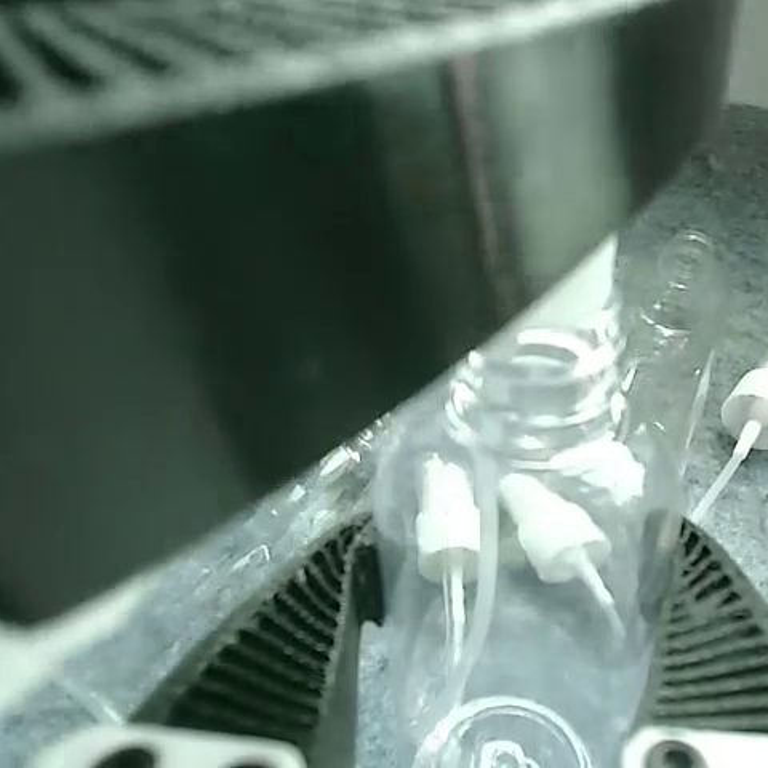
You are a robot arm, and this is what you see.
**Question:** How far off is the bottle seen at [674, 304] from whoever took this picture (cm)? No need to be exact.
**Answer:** 29

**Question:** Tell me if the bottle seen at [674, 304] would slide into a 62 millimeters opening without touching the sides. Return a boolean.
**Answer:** True

